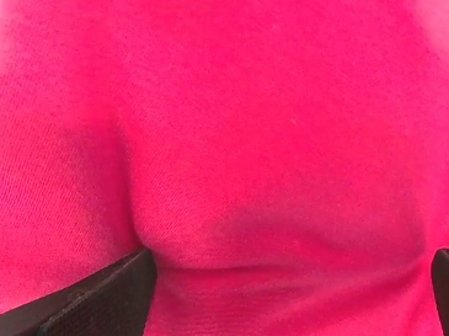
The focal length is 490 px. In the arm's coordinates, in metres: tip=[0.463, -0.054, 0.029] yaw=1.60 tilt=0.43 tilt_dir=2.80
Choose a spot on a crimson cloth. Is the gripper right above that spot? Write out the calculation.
Crimson cloth: pixel (287, 92)
Going straight down, the gripper lands at: (292, 258)
Offset right in the image ~ -0.002 m
Offset up in the image ~ 0.052 m
Image right, in the arm's axes = (cos(yaw), sin(yaw)) = (cos(1.60), sin(1.60)) = (-0.029, 1.000)
Image up, in the arm's axes = (-sin(yaw), cos(yaw)) = (-1.000, -0.029)
Move = offset right * image right + offset up * image up = -0.002 * (-0.029, 1.000) + 0.052 * (-1.000, -0.029) = (-0.052, -0.004) m
New position = tip + move = (0.463, -0.054) + (-0.052, -0.004) = (0.411, -0.058) m
Length of the move = sqrt((-0.052)**2 + (-0.004)**2) = 0.052 m
Lined up (within 0.02 m)? 0.052 >= 0.02, so no
